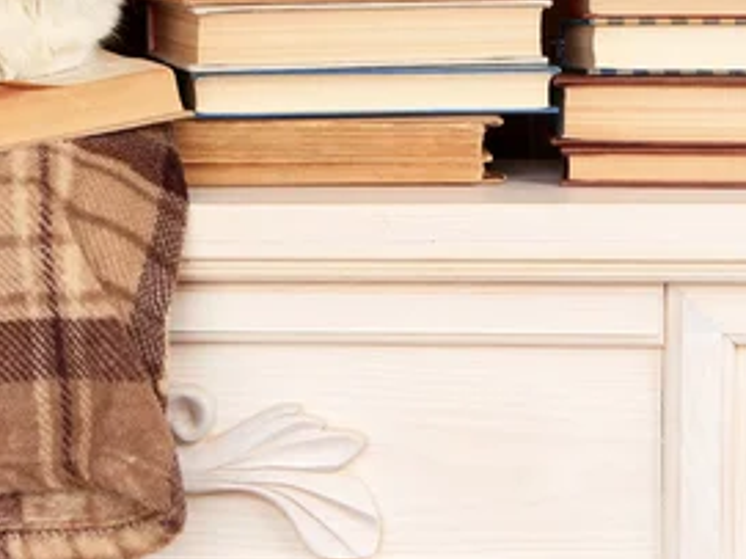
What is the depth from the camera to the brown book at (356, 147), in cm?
113.6
